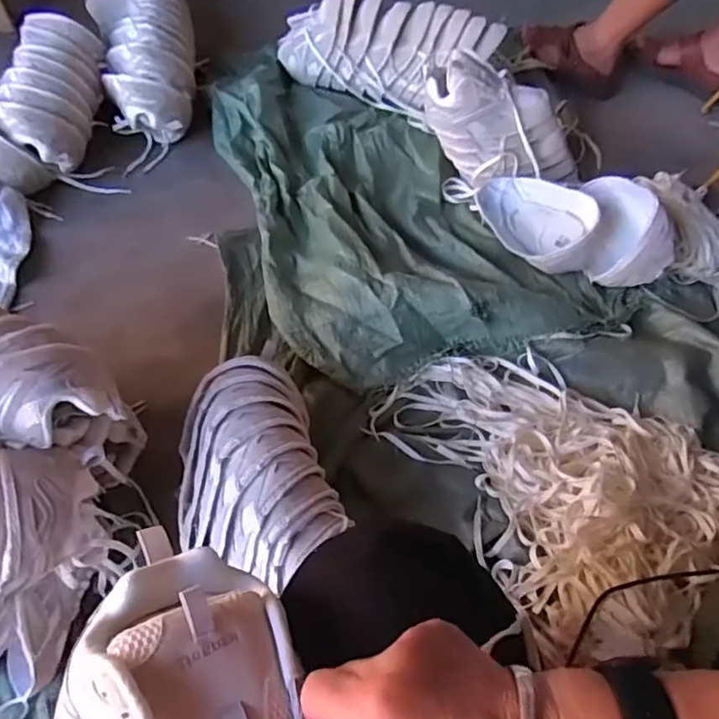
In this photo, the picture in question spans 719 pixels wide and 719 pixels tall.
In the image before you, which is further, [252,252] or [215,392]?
[252,252]

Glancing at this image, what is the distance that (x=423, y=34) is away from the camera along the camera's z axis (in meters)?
1.227

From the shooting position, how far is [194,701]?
26.8cm

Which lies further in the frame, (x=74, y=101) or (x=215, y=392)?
(x=74, y=101)

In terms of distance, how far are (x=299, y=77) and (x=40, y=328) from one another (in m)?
0.957

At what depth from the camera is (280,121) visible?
123.6 centimetres

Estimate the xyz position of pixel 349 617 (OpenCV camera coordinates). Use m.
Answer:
(-0.006, 0.153, 0.331)

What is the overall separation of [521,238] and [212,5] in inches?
43.21

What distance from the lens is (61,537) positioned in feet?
1.833

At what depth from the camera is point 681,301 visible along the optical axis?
3.371 ft

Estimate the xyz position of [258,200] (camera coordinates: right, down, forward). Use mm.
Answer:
(-185, -287, 1103)

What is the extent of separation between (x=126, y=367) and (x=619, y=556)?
0.761 metres

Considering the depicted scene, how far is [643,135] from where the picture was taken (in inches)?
62.78

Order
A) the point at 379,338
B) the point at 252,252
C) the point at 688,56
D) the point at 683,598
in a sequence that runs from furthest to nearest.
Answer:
the point at 688,56 → the point at 252,252 → the point at 379,338 → the point at 683,598

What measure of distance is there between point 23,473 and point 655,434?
2.644ft

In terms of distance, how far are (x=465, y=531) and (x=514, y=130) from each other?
748mm

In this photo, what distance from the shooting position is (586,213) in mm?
1047

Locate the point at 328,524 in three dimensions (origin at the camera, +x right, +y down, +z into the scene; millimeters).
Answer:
(-34, 190, 646)

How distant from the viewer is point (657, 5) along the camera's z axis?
1187 mm

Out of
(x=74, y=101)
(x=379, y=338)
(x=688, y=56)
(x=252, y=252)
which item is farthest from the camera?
(x=688, y=56)

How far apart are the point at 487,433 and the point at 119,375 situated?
0.580 m

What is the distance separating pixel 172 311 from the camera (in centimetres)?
98.9

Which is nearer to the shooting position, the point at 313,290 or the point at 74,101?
the point at 313,290
